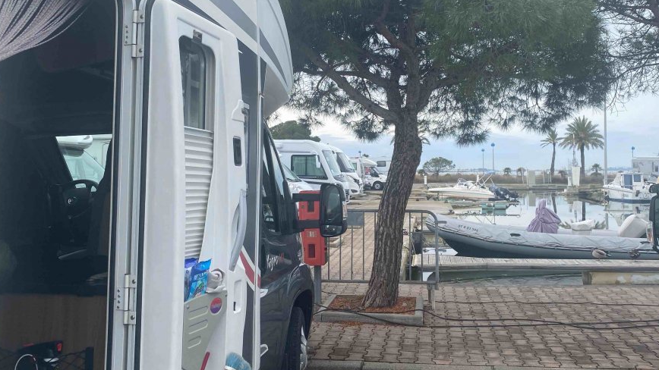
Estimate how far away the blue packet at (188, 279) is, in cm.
244.9
